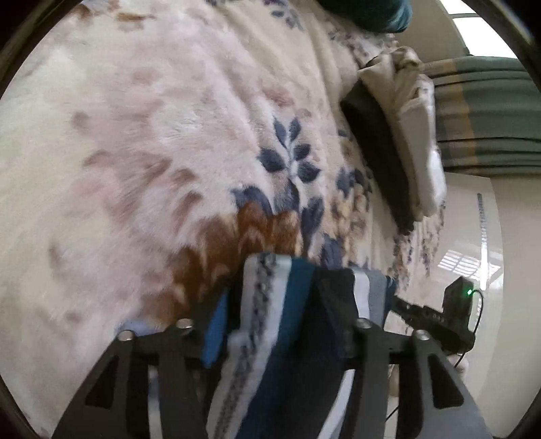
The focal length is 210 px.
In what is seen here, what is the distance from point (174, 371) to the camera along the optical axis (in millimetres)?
47

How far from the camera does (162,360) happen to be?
0.050 m

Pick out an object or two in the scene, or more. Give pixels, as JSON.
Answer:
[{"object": "cream plush blanket", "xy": [168, 142]}, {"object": "small knitted garment", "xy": [287, 337]}]

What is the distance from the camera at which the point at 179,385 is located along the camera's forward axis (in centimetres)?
4.3

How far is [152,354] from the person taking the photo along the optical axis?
5.3 cm

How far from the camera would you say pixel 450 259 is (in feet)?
3.051

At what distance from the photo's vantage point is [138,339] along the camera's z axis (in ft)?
0.190

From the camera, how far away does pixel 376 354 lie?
0.055m

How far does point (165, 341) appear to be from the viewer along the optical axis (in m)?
0.060
